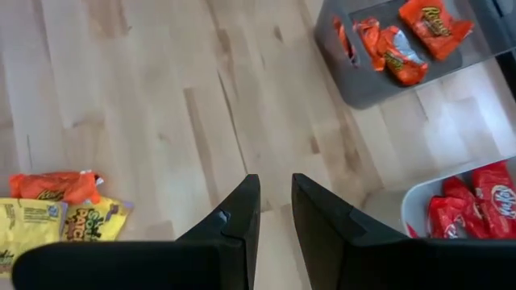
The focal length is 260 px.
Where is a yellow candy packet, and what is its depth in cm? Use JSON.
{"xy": [95, 221], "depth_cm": 25.1}
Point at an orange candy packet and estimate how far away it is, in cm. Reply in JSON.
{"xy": [68, 188], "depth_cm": 24.6}
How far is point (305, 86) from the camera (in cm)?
31.1
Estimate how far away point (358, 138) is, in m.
0.306
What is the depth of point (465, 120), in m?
0.323
